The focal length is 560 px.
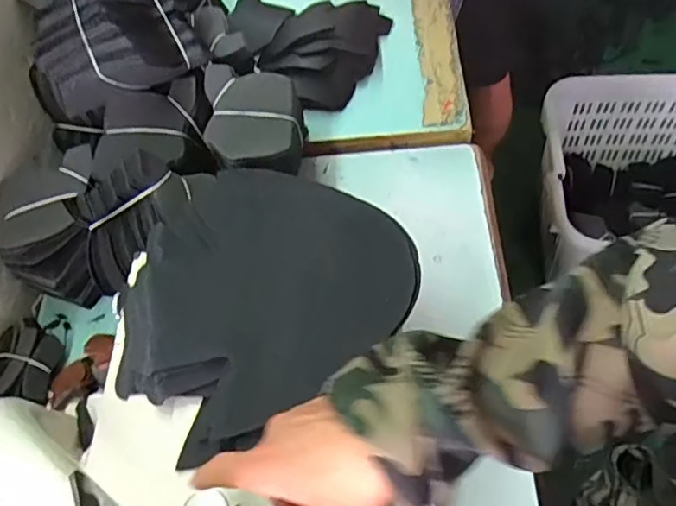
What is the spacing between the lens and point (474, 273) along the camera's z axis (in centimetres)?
61.9

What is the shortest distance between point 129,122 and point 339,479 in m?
0.472

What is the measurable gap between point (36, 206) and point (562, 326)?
1.741 ft

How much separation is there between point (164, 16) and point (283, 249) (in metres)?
0.330

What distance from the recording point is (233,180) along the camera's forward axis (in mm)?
532

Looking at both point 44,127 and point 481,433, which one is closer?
point 481,433

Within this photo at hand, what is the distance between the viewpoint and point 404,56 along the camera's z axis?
766 mm

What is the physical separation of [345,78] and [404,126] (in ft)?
0.335

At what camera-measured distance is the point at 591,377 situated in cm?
30.5

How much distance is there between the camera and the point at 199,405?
1.403 feet

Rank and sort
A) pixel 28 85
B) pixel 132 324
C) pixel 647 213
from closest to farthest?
pixel 132 324 → pixel 28 85 → pixel 647 213

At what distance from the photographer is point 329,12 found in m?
0.785

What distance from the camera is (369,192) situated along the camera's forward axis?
0.689m

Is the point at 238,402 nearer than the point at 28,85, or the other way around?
the point at 238,402

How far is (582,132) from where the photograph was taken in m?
1.429

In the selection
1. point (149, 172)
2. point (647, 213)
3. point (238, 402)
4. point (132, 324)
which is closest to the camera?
point (238, 402)

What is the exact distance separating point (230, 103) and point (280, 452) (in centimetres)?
41.5

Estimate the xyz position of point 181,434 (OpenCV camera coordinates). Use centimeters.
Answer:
(-11.6, 13.5, 41.9)

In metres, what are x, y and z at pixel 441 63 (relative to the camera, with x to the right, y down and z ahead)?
(0.139, -0.255, 0.759)

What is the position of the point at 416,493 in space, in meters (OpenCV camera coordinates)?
(0.041, 0.127, 0.299)

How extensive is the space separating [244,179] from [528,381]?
32.5 centimetres

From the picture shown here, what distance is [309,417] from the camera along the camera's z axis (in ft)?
1.096
